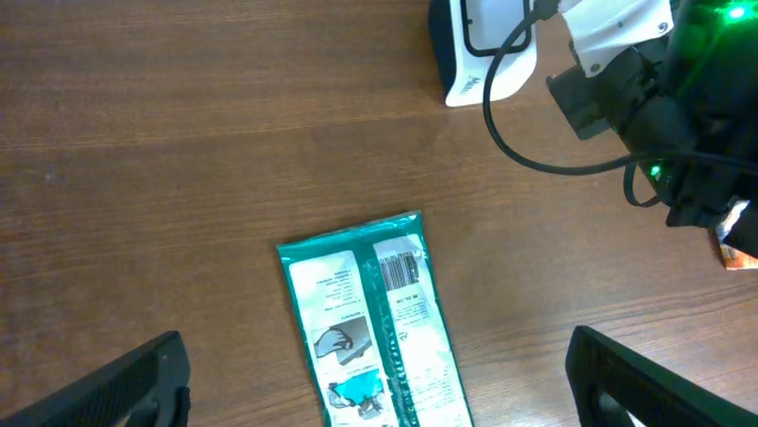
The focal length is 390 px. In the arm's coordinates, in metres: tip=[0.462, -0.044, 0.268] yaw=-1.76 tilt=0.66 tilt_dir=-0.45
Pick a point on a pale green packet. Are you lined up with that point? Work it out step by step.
Pale green packet: pixel (359, 274)
Spot straight below the gripper: (321, 302)
Offset right in the image ≈ 0.034 m
Offset up in the image ≈ 0.026 m
Image right, in the arm's axes = (cos(yaw), sin(yaw)) = (cos(-1.76), sin(-1.76)) = (-0.188, -0.982)
Image up, in the arm's axes = (-sin(yaw), cos(yaw)) = (0.982, -0.188)
Move = offset right · image right + offset up · image up = 0.034 · (-0.188, -0.982) + 0.026 · (0.982, -0.188) = (0.019, -0.038) m
New position = tip + move = (0.462, -0.044) + (0.019, -0.038) = (0.481, -0.082) m
Length of the move = √(0.019² + (-0.038)²) = 0.042 m
Lined up (within 0.02 m)? 0.042 ≥ 0.02, so no
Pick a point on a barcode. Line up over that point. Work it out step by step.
Barcode: pixel (398, 265)
Spot straight below the gripper: (321, 302)
Offset right in the image ≈ 0.071 m
Offset up in the image ≈ 0.036 m
Image right, in the arm's axes = (cos(yaw), sin(yaw)) = (cos(-1.76), sin(-1.76)) = (-0.188, -0.982)
Image up, in the arm's axes = (-sin(yaw), cos(yaw)) = (0.982, -0.188)
Move = offset right · image right + offset up · image up = 0.071 · (-0.188, -0.982) + 0.036 · (0.982, -0.188) = (0.022, -0.076) m
New position = tip + move = (0.462, -0.044) + (0.022, -0.076) = (0.484, -0.120) m
Length of the move = √(0.022² + (-0.076)²) = 0.079 m
Lined up to begin with (within 0.02 m)? 0.079 ≥ 0.02, so no
